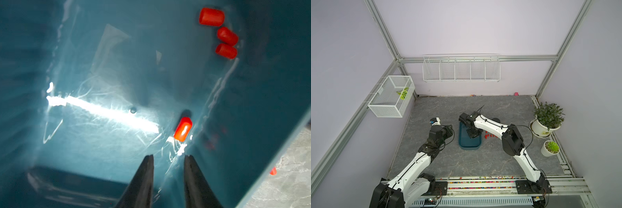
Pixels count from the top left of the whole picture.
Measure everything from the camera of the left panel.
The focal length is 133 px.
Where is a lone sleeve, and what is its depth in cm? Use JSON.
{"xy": [183, 129], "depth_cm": 13.0}
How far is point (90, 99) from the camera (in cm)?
11.4
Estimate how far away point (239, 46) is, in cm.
11.8
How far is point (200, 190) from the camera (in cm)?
6.5
